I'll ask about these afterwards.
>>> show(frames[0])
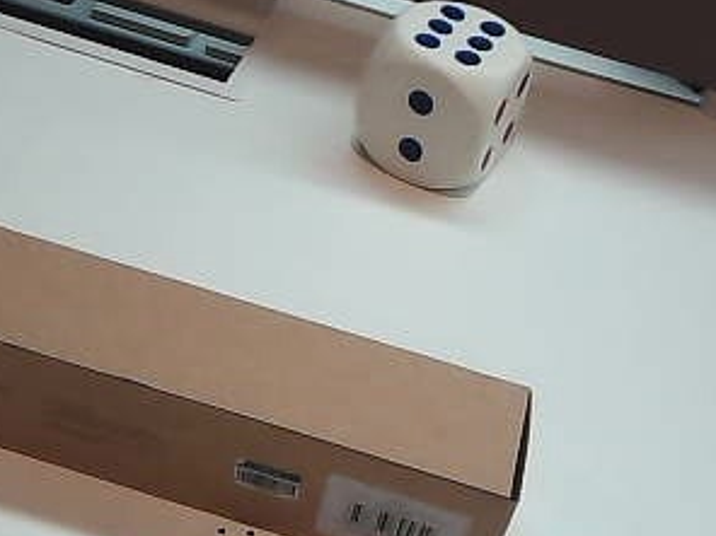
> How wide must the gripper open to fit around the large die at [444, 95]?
around 9.8 cm
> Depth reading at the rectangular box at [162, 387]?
around 43.5 cm
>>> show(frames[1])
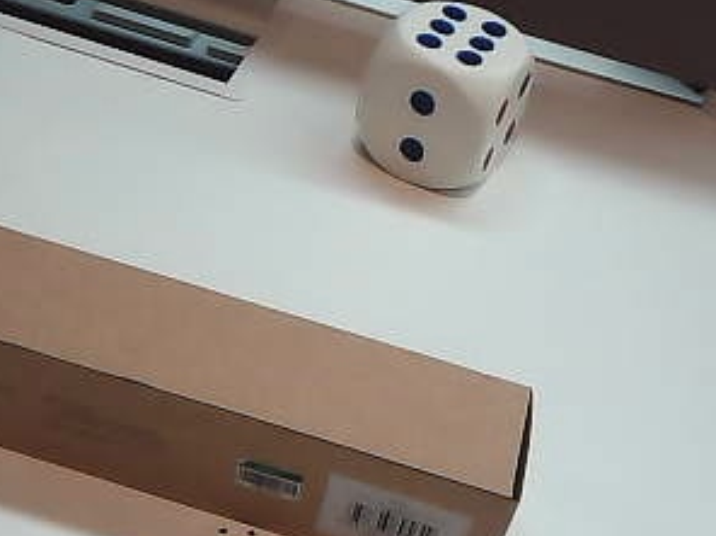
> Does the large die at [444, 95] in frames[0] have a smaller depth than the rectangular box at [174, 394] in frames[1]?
nope
